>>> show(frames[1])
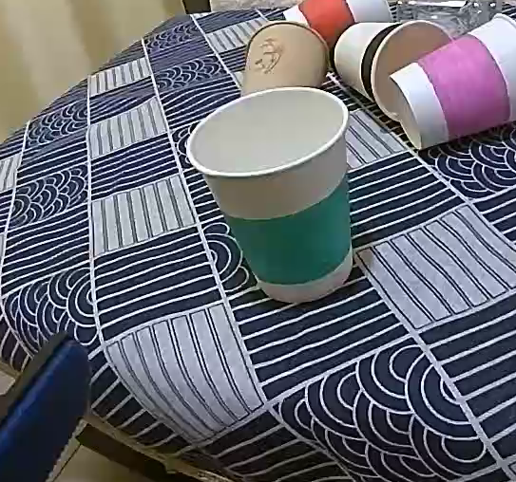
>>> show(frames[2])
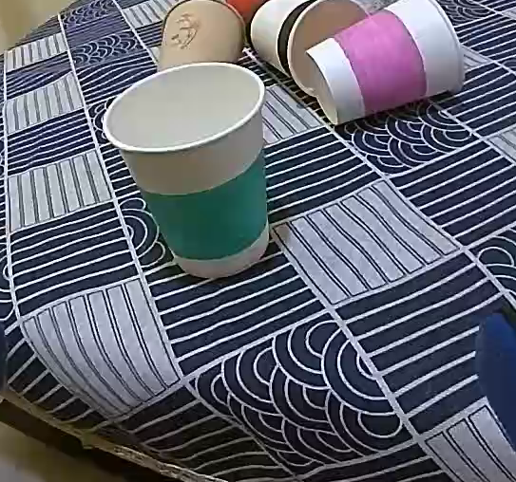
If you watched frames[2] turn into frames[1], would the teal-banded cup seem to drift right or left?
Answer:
right
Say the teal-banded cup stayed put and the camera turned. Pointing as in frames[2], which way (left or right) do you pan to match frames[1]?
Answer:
left
